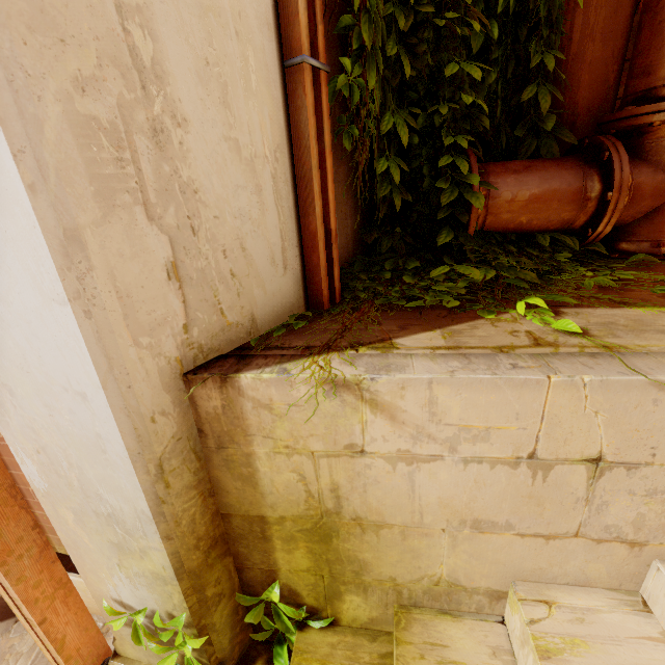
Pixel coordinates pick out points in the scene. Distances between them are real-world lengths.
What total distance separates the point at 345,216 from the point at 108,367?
1606 mm

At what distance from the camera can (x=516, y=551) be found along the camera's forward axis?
1312mm

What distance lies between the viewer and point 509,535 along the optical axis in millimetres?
1286

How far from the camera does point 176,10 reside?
998 mm

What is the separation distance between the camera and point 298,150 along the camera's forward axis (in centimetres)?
150

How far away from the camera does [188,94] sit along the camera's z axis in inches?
42.0

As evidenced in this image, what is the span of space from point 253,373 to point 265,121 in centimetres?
102

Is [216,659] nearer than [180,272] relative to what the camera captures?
No

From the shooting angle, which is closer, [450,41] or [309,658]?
[309,658]

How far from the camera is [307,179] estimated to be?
5.02ft

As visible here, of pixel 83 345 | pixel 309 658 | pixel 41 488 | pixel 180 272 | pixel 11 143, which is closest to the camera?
pixel 11 143

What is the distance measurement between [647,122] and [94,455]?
3.36 m

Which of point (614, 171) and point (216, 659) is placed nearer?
point (216, 659)

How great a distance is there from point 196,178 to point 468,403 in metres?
1.18

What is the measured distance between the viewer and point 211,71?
1.12m

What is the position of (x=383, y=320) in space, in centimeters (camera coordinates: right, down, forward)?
(24, -6, 157)

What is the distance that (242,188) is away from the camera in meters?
1.30

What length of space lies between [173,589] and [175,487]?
1.79ft

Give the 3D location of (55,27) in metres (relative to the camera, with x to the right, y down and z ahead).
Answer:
(-0.65, -0.72, 0.78)

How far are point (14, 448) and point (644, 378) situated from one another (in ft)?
7.12

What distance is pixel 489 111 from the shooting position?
2.54 meters

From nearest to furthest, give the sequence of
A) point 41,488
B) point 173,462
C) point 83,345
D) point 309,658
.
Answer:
point 83,345 → point 173,462 → point 41,488 → point 309,658

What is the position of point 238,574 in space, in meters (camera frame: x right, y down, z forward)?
(-0.46, 1.18, 1.62)
